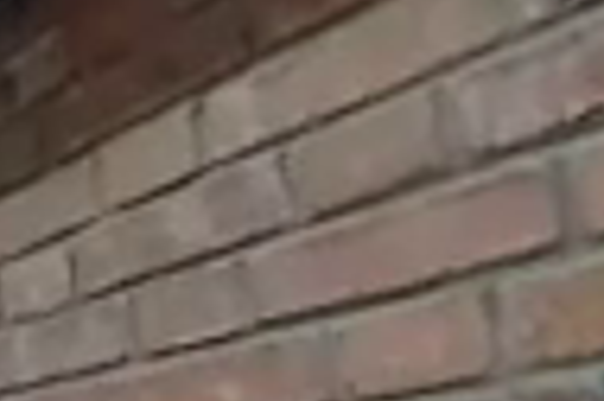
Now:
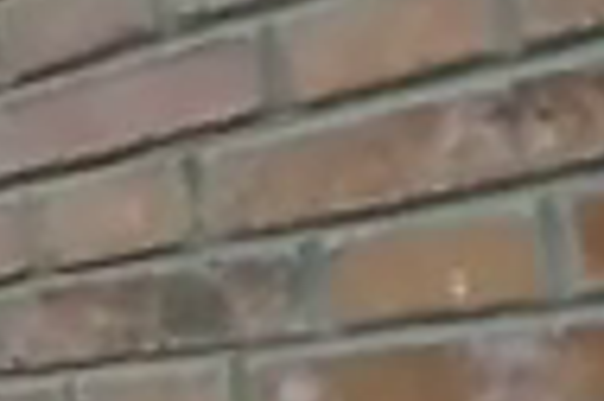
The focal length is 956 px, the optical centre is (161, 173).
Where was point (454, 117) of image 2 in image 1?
out of view
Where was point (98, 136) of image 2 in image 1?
[395, 271]
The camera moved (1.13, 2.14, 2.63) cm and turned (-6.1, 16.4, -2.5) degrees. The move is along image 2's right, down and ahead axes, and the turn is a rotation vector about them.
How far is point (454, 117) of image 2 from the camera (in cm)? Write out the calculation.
Match in image 1: out of view, so can't triangulate
Estimated depth ≈ 44.9 cm
